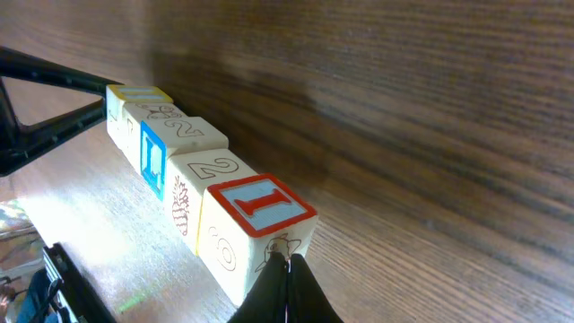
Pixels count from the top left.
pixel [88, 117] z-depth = 180 mm
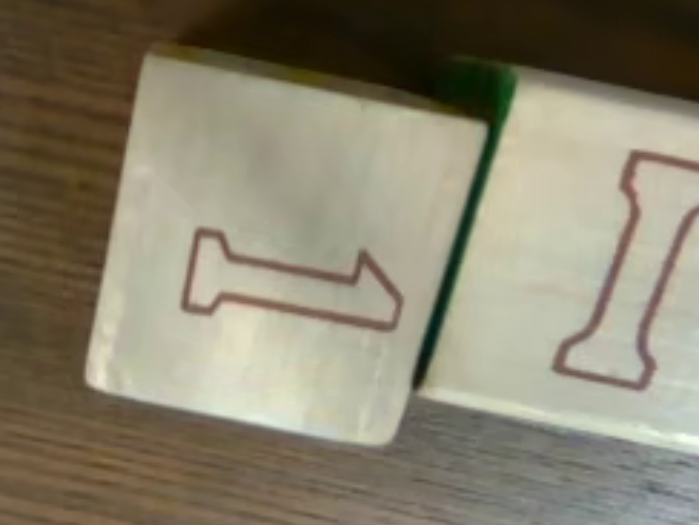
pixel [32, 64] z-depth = 104 mm
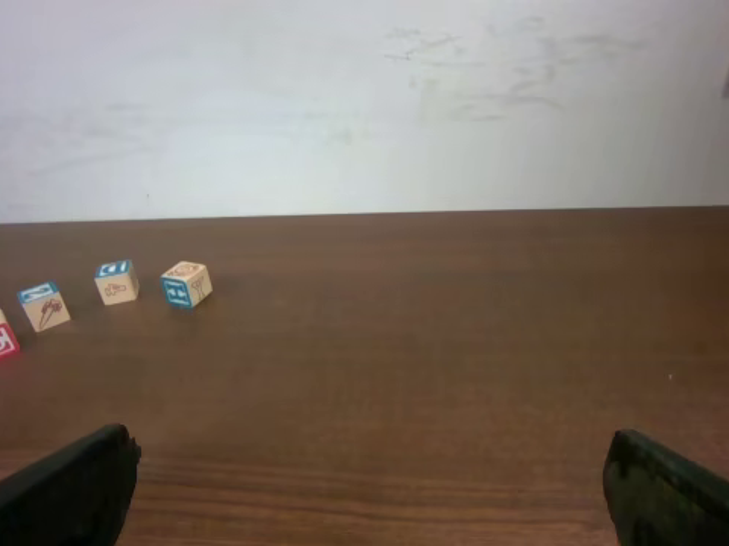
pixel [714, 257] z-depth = 483 mm
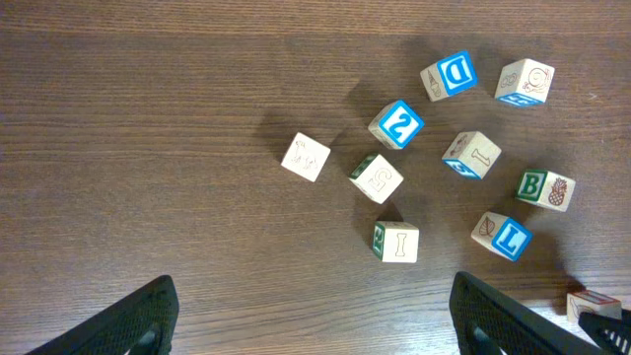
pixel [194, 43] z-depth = 271 mm
